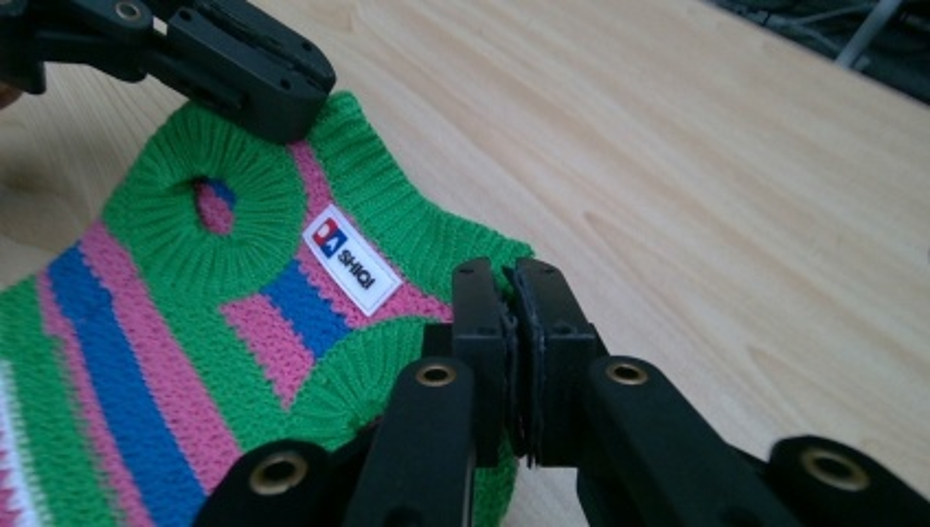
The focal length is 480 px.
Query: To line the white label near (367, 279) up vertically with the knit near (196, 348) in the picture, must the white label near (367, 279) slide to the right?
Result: No.
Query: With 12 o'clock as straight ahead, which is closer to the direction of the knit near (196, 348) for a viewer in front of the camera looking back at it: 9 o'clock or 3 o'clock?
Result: 3 o'clock.
